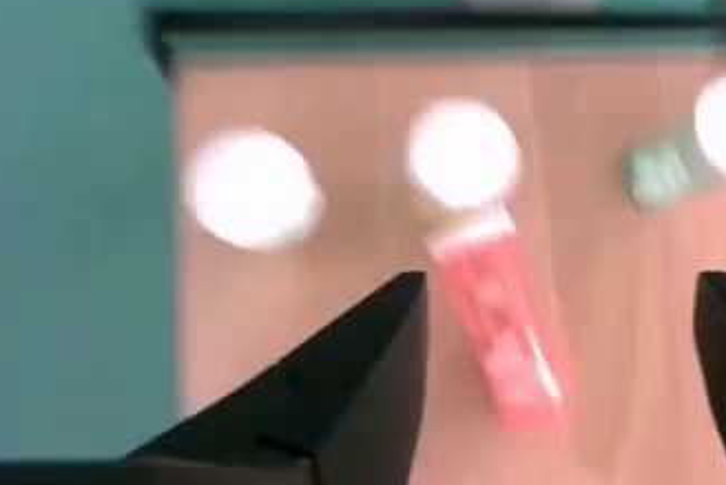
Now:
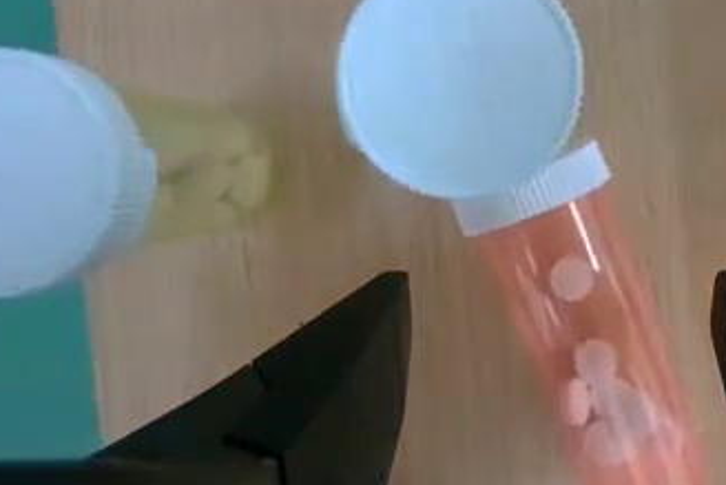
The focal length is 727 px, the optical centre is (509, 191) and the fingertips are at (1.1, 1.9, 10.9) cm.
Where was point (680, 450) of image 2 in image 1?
[559, 389]
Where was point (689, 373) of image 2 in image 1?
[558, 351]
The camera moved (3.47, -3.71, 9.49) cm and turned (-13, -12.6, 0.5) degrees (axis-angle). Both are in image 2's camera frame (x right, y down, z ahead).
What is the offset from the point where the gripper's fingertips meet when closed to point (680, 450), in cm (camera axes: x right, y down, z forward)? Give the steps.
Same point in image 1: (559, 389)
Lens distortion: small
Without the rotation = (559, 389) rotated by (13, 12.6, -0.5) degrees = (722, 222)
Parallax in y = 222 - 450 = -228 px
Pixels from centre = 222 - 191 = 31 px
Depth = (focal length * move down - pixels from centre * move ahead) / parallax = (727 * (-3.71) - 31 * 9.49) / (-228) = (-2697.17 - 294.19) / (-228) = -2991.36 / (-228) = 13.1 cm
Right of the camera = (x - centre x) * depth / focal length = (680 - 509) * 13.1 / 727 = 3.1 cm
Down from the camera = (y - centre y) * depth / focal length = (450 - 191) * 13.1 / 727 = 4.7 cm
From the fingertips = (right, down, depth) - fingertips = (3.1, 4.7, 13.1) - (1.1, 1.9, 10.9) = (2.0, 2.8, 2.2) cm
Would closing now pinch that exact spot? no
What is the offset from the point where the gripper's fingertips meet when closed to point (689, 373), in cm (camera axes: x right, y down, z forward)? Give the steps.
Same point in image 1: (558, 351)
Lens distortion: small
Without the rotation = (558, 351) rotated by (13, 12.6, -0.5) degrees = (722, 185)
Parallax in y = 185 - 373 = -188 px
Pixels from centre = 185 - 191 = -6 px
Depth = (focal length * move down - pixels from centre * move ahead) / parallax = (727 * (-3.71) - (-6) * 9.49) / (-188) = (-2697.17 - (-56.94)) / (-188) = -2640.23 / (-188) = 14.0 cm
Right of the camera = (x - centre x) * depth / focal length = (689 - 509) * 14.0 / 727 = 3.5 cm
Down from the camera = (y - centre y) * depth / focal length = (373 - 191) * 14.0 / 727 = 3.5 cm
From the fingertips = (right, down, depth) - fingertips = (3.5, 3.5, 14.0) - (1.1, 1.9, 10.9) = (2.4, 1.6, 3.1) cm
Would closing now pinch that exact spot? no
